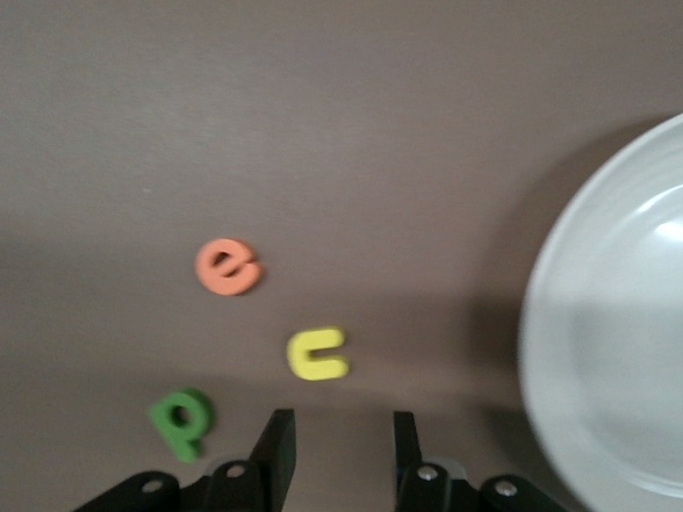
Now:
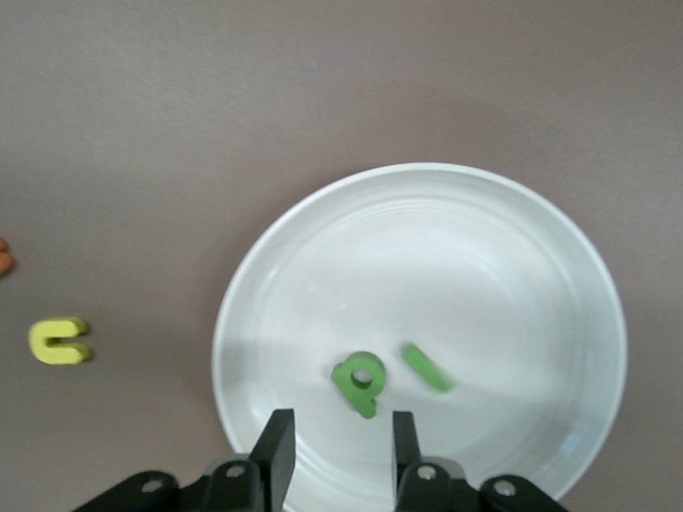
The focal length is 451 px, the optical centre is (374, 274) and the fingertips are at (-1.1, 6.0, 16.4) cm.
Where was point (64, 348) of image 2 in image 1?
[326, 361]
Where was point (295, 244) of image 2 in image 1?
[603, 206]
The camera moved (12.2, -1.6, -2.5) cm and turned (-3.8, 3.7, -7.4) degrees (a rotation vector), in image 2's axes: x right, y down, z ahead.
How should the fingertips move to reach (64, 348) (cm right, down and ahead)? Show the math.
In image 1: (326, 361)
Lens distortion: small
Without the rotation = (326, 361) rotated by (3.8, -3.7, 7.4) degrees = (288, 322)
Disparity in x = 288 - 64 = 224 px
Pixels from centre = 288 - 374 = -86 px
Depth = (focal length × move right - pixels from centre × move ahead) / disparity = (451 × 12.2 - (-86) × (-2.5)) / 224 = (5502.2 - 215) / 224 = 5287.2 / 224 = 23.6 cm
Right of the camera ≈ -16.5 cm
Down from the camera ≈ 3.9 cm
From the fingertips = (right, down, depth) - fingertips = (-16.5, 3.9, 23.6) - (-1.1, 6.0, 16.4) = (-15.4, -2.1, 7.2) cm
Would closing now pinch that exact spot? no
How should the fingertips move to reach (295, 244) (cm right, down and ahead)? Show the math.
In image 1: (603, 206)
Lens distortion: small
Without the rotation = (603, 206) rotated by (3.8, -3.7, 7.4) degrees = (578, 205)
Disparity in x = 578 - 295 = 283 px
Pixels from centre = 578 - 374 = 204 px
Depth = (focal length × move right - pixels from centre × move ahead) / disparity = (451 × 12.2 - 204 × (-2.5)) / 283 = (5502.2 - (-510)) / 283 = 6012.2 / 283 = 21.2 cm
Right of the camera = (x - centre x) × depth / focal length = (295 - 374) × 21.2 / 451 = -3.7 cm
Down from the camera = (y - centre y) × depth / focal length = (244 - 274) × 21.2 / 451 = -1.4 cm
From the fingertips = (right, down, depth) - fingertips = (-3.7, -1.4, 21.2) - (-1.1, 6.0, 16.4) = (-2.6, -7.4, 4.8) cm
Would closing now pinch that exact spot? no
